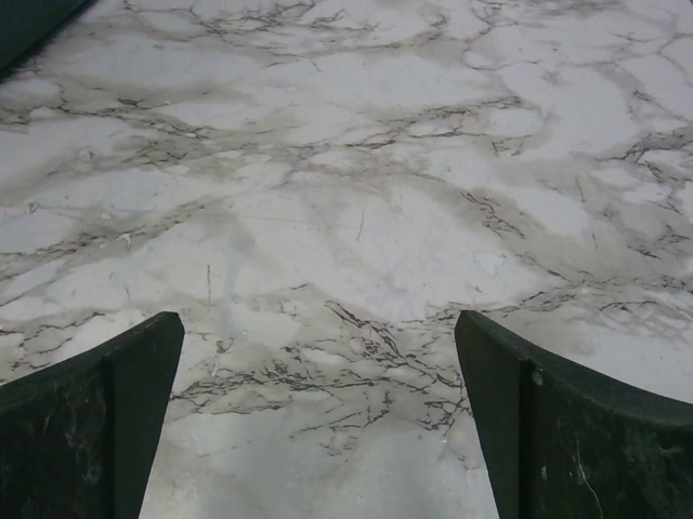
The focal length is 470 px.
Query: For this image, determine the depth of the spot at x=532, y=89. Measure in cm. Tell me briefly.
Result: Roughly 32.1 cm from the viewpoint.
Query: Is the spot at x=540, y=173 less than 65 cm from the camera?
Result: yes
Query: Give me the depth of the spot at x=476, y=249. Measure in cm. Tell me briefly.
Result: Somewhere near 24.6 cm.
Query: camera to the spot at x=440, y=487 distance pls
Measure in cm. Tell me briefly.
Result: It's roughly 18.2 cm from the lens.
Query: Is the spot at x=434, y=414 more distant from the camera than 32 cm?
Result: no
